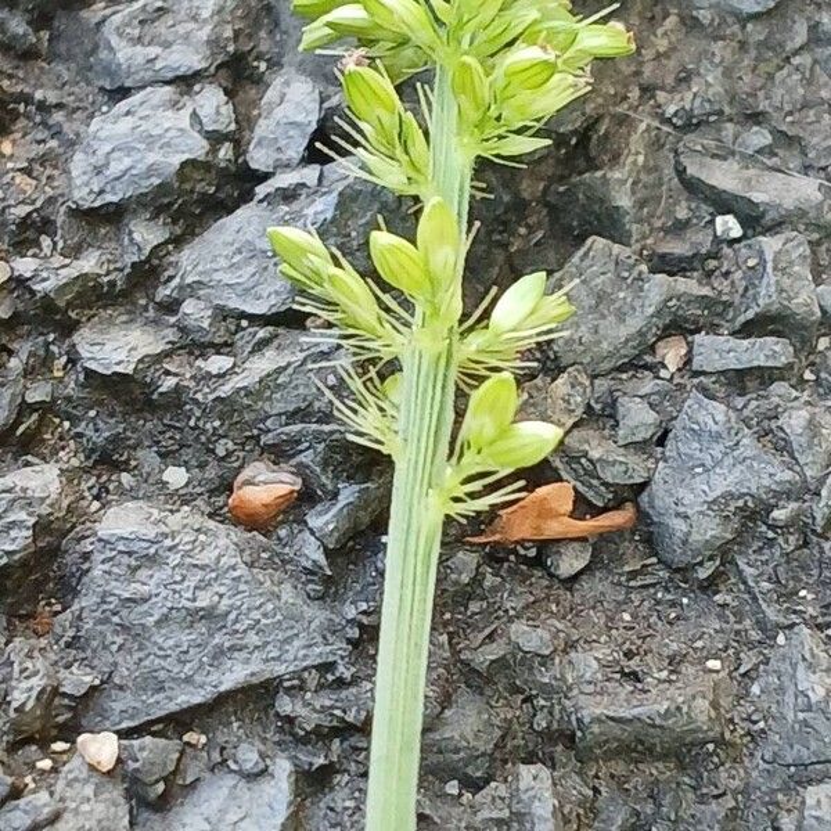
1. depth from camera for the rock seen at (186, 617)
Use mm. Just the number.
70
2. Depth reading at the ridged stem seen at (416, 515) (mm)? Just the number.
64
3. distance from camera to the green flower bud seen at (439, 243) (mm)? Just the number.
62
